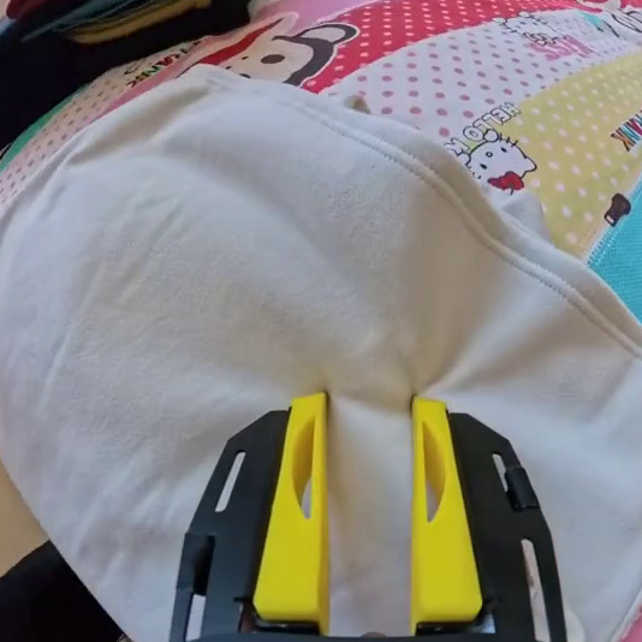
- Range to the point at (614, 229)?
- It's roughly 18.3 centimetres from the lens.
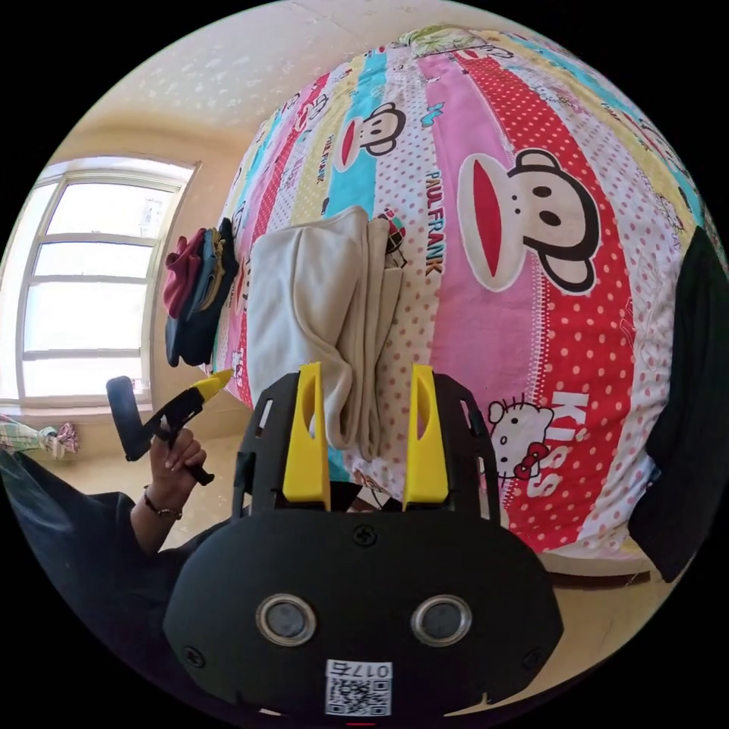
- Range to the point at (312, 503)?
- It's roughly 5.9 centimetres from the lens.
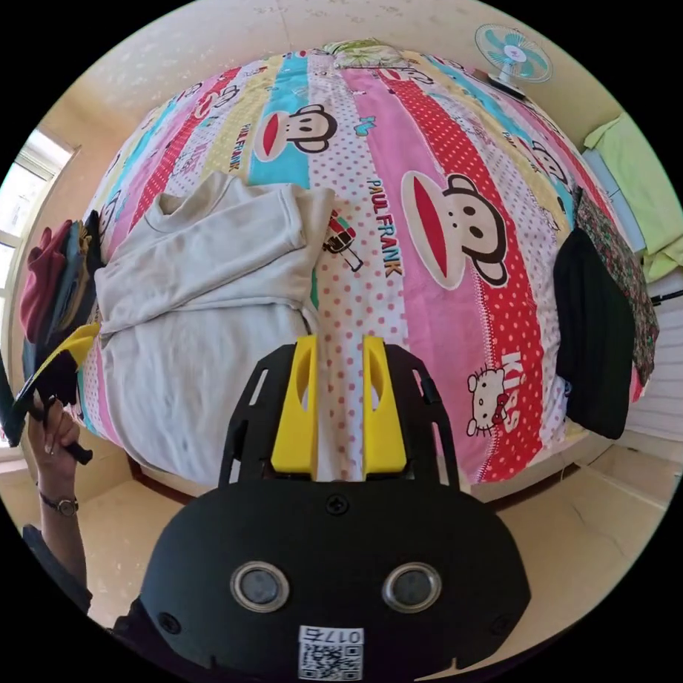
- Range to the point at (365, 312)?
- It's roughly 24.8 centimetres from the lens.
